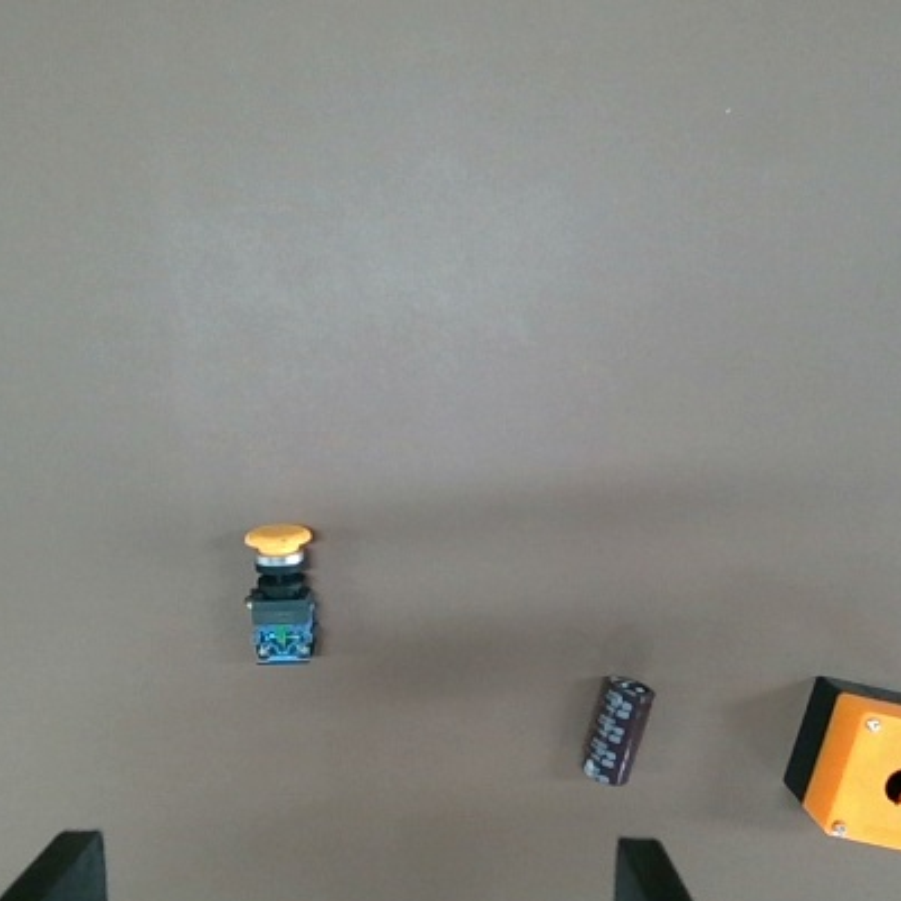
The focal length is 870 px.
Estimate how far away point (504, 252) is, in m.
0.497
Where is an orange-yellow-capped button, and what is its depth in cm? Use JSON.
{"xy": [279, 594], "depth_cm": 51.4}
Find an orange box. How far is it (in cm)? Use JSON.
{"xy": [886, 767], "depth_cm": 49.2}
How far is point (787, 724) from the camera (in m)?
0.552
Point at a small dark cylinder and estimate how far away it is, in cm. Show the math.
Location: (621, 731)
Endpoints: (599, 783), (631, 680)
Apparent size = sqrt((631 - 599)^2 + (783 - 680)^2) = 108 px
Real size ≈ 6.8 cm
Distance from the camera = focal length * real size / apparent size = 870 * 6.8 / 108 = 54.8 cm
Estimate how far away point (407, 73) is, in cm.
47.9
